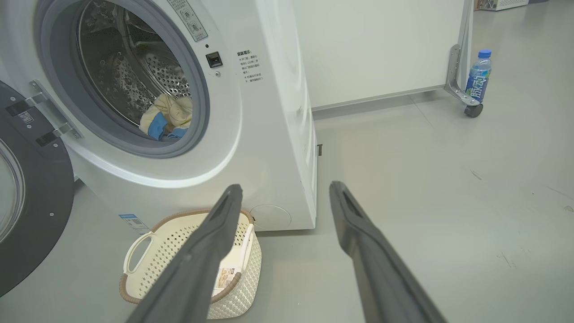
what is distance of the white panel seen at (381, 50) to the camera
Approximately 92.1cm.
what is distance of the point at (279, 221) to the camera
Approximately 60.8cm.
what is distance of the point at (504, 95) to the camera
Approximately 96.0cm.
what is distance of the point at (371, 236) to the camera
Approximately 7.9cm.
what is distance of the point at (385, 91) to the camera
Approximately 103.2cm.
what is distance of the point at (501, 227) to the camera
Approximately 52.7cm.
